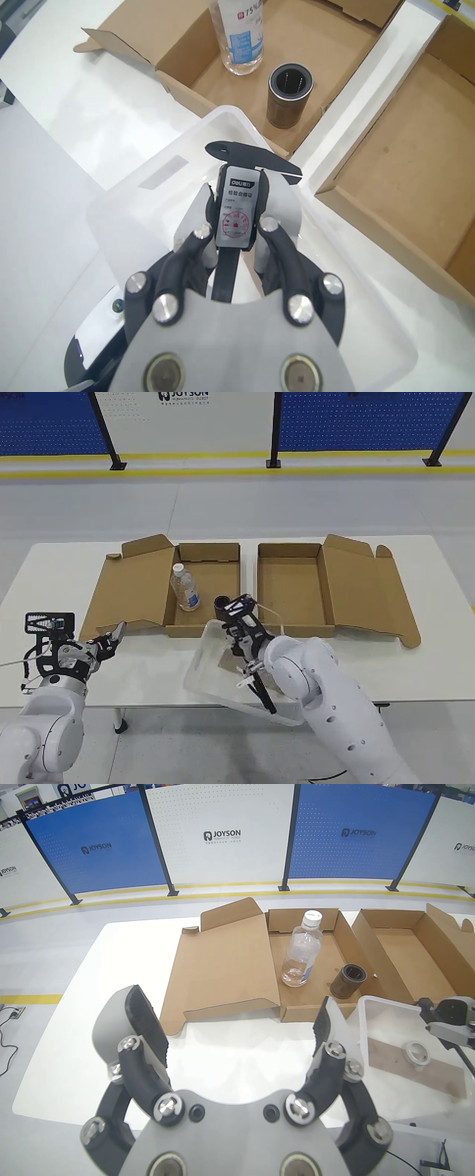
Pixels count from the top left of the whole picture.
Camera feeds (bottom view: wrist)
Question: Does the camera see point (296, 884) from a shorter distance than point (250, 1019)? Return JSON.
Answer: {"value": false}

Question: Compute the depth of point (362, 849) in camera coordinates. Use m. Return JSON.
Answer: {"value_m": 1.90}

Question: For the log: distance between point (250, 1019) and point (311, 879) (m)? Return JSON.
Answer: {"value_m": 2.56}

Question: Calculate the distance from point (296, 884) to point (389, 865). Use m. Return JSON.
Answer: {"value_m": 1.14}

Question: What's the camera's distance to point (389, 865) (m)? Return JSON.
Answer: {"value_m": 2.01}

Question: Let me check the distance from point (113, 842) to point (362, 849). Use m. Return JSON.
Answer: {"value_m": 2.86}

